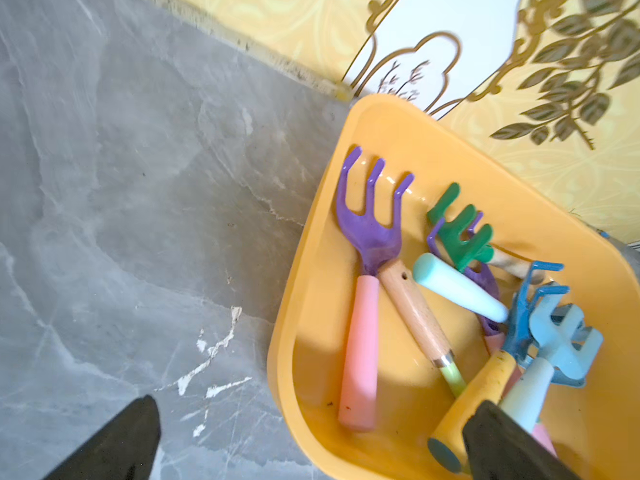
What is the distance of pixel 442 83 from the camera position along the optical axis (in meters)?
0.34

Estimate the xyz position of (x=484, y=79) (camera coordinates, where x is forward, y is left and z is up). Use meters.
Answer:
(0.337, -0.169, 0.154)

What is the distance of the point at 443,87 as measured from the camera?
0.35m

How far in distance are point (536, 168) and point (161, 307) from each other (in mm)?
465

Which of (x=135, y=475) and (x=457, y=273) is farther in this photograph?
(x=457, y=273)

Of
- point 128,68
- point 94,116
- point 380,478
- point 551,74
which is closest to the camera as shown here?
point 380,478

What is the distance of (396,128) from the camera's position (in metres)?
0.26

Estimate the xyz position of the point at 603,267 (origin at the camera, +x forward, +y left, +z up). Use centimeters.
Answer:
(34.0, -28.6, -2.6)

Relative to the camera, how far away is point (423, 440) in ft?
0.83

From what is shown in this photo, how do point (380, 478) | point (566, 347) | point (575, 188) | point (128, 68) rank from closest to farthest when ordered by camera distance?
point (380, 478), point (128, 68), point (566, 347), point (575, 188)

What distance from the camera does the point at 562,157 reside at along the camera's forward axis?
0.41 m

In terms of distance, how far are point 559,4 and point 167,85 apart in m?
0.32

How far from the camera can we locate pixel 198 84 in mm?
264

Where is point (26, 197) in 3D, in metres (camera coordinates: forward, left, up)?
(0.187, 0.177, 0.024)

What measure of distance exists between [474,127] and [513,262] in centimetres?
15.2

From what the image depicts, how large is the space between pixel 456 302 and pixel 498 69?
0.722 feet

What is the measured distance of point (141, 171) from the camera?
0.22 m

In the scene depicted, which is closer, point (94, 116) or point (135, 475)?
point (135, 475)

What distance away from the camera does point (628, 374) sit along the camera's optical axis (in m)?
0.32

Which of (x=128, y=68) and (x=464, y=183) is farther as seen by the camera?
(x=464, y=183)

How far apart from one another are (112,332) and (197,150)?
0.437 ft

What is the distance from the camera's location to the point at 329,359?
0.24 metres

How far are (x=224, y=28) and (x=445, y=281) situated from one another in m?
0.30
